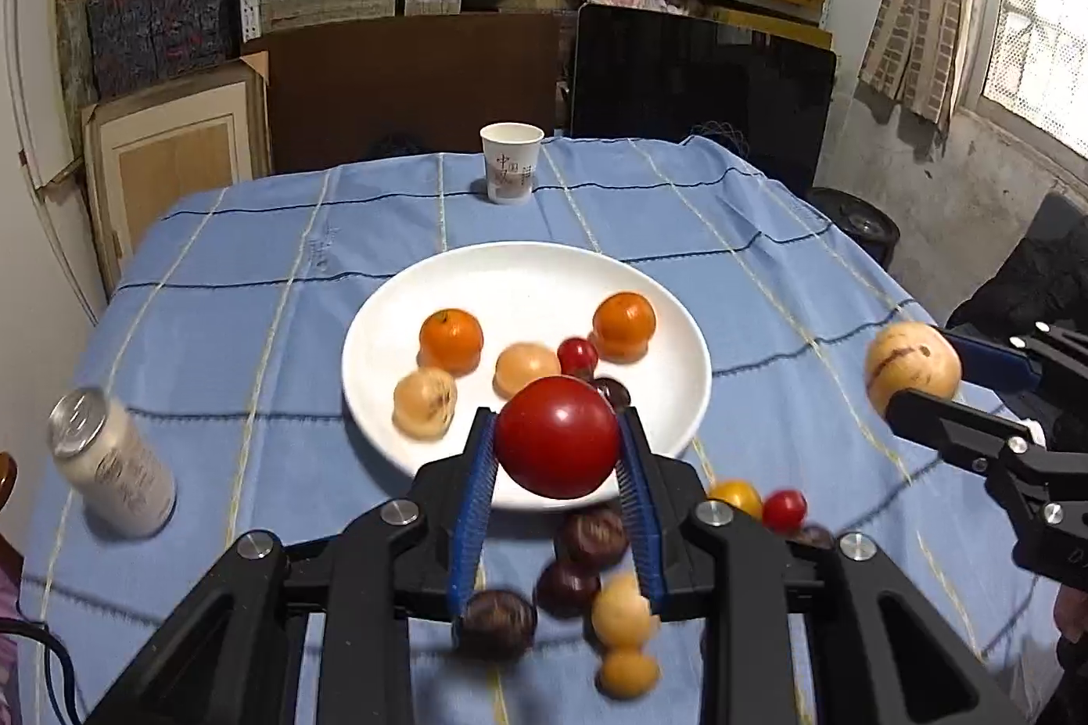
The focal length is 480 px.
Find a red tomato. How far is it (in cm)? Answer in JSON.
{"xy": [558, 446], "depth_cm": 10.3}
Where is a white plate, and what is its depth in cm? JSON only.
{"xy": [523, 278], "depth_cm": 42.4}
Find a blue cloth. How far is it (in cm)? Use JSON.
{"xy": [249, 336], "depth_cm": 35.3}
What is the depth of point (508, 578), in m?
0.234
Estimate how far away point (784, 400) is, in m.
0.350
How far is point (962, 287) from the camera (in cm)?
113.5
